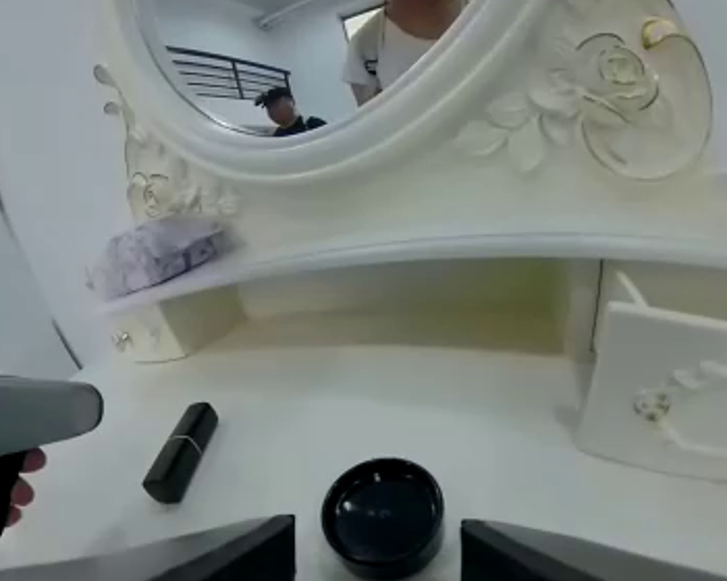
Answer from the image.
the surface at 458,542 depth (from camera) ... 9.3 cm
lipstick position in the image ... 183,453
lens-to-black compact distance ... 10.0 cm
